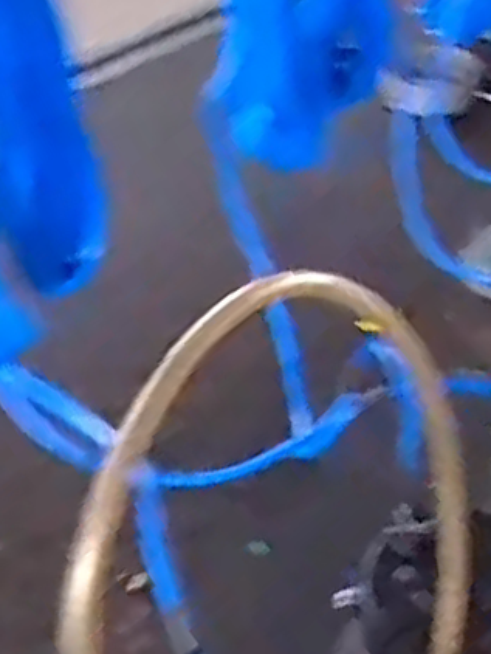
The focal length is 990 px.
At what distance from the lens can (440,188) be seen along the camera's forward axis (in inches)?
43.37

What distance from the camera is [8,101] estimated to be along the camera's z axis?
1.872ft

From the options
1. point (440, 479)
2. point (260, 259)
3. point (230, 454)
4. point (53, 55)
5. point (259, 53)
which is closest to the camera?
point (440, 479)

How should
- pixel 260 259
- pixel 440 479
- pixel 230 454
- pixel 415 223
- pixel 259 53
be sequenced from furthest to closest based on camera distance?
pixel 230 454
pixel 415 223
pixel 260 259
pixel 259 53
pixel 440 479

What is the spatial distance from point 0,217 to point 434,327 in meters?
0.582

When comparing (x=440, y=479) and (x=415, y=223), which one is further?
(x=415, y=223)

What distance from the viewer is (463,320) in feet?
3.596

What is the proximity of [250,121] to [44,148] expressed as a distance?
0.170 meters

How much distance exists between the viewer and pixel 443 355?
1072mm

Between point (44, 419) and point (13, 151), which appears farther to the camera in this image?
point (44, 419)

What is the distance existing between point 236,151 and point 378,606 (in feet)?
1.093

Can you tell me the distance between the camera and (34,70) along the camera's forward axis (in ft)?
1.844

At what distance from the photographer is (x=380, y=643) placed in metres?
0.572

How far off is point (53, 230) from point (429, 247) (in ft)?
1.191

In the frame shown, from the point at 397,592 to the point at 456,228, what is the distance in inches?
24.45

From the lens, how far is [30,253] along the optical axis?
635mm

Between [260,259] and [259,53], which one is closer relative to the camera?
[259,53]

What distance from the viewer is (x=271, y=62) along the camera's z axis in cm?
69.0

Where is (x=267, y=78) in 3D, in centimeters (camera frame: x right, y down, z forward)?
(1.5, -17.8, 69.4)

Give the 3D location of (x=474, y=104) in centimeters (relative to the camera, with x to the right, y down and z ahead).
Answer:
(35.5, -34.4, 149.9)

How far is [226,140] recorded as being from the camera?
721mm

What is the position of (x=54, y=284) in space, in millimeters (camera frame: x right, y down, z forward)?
(-125, -29, 651)

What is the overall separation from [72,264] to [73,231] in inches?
0.96
